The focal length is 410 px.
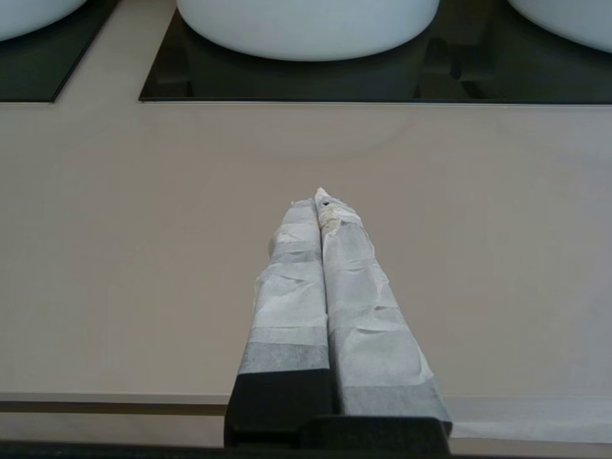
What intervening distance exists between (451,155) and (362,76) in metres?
0.13

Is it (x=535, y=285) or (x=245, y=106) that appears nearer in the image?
(x=535, y=285)

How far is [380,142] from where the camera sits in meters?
0.35

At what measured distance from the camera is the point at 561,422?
0.22m

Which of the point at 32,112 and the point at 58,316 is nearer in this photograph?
the point at 58,316

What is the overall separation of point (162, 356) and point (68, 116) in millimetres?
263

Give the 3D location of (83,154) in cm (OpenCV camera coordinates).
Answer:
(-18.9, -6.4, 33.7)

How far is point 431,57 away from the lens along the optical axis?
429mm

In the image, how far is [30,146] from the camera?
343 millimetres

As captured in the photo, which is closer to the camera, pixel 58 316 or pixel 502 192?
pixel 58 316

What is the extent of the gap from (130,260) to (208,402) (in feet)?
0.37

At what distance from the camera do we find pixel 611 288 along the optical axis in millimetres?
267

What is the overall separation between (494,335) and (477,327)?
0.033 ft

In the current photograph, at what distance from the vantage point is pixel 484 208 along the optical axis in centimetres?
30.7

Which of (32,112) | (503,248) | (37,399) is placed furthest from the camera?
(32,112)

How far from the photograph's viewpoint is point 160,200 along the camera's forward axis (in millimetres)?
307

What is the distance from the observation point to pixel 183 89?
392 millimetres

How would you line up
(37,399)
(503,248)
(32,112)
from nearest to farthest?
(37,399)
(503,248)
(32,112)

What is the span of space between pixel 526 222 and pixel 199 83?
0.31 meters

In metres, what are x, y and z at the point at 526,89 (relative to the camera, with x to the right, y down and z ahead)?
(0.208, -0.132, 0.396)

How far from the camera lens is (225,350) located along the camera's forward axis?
23.6 cm

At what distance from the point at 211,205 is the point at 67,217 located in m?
0.11

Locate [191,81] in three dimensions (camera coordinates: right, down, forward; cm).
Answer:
(-11.4, -14.7, 40.1)
